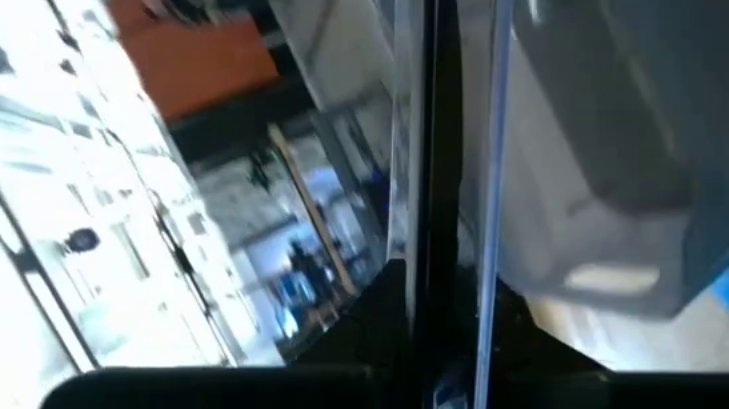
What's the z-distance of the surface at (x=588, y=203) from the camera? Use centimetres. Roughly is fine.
27 centimetres

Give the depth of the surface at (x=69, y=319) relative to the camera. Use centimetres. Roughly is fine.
290 centimetres

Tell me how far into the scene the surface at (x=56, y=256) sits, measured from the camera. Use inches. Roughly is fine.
116 inches

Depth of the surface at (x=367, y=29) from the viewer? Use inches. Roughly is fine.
102 inches

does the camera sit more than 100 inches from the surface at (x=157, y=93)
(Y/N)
Y

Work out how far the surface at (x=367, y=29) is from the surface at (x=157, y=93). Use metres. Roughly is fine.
1.94 metres

